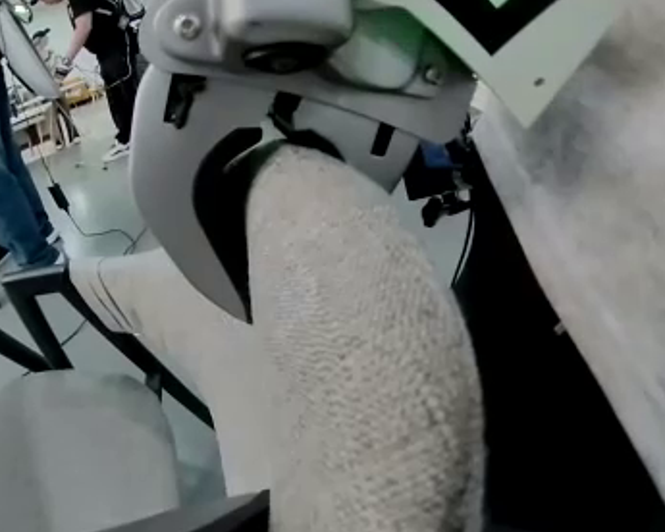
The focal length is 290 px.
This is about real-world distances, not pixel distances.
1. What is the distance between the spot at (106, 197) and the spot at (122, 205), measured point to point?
~22.0 cm
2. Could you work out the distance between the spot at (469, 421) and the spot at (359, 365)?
~2.7 cm
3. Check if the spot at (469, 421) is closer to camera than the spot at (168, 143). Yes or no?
Yes
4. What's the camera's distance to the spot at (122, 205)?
~155.3 cm
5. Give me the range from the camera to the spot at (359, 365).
~5.8 cm
